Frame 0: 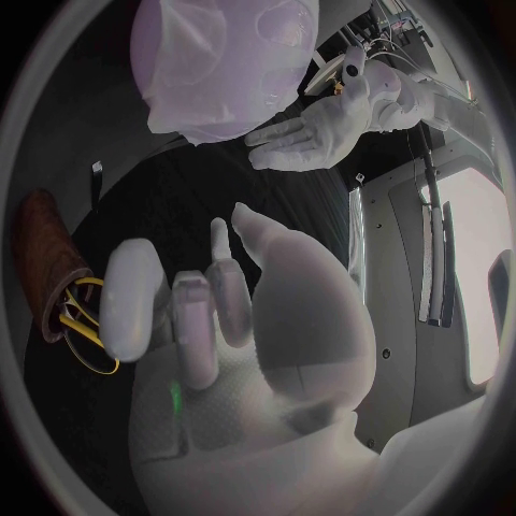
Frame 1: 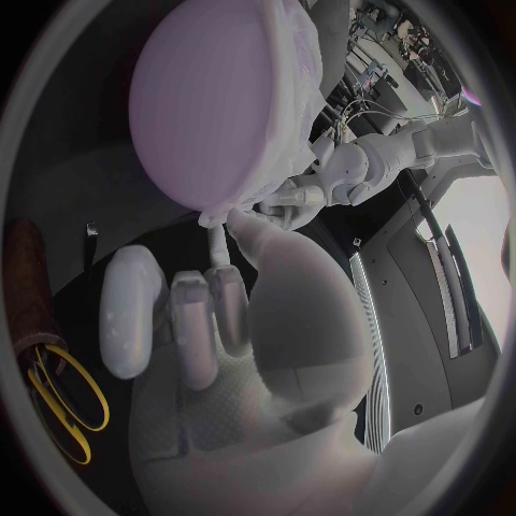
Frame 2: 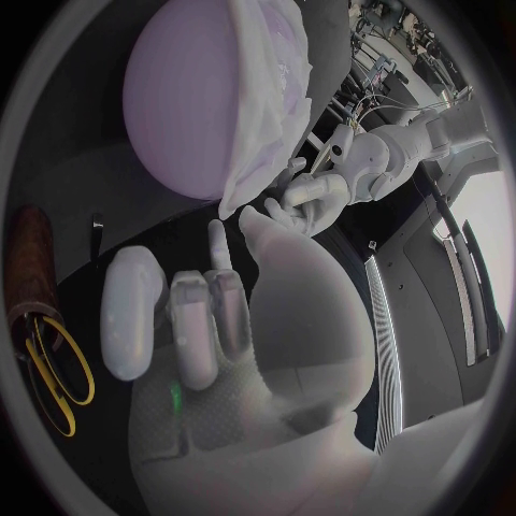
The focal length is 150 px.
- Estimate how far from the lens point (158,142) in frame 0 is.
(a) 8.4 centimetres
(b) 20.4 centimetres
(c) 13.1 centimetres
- b
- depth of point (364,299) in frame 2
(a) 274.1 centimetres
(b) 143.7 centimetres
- b
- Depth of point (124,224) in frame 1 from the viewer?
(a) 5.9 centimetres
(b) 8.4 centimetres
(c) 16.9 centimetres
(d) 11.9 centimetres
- c
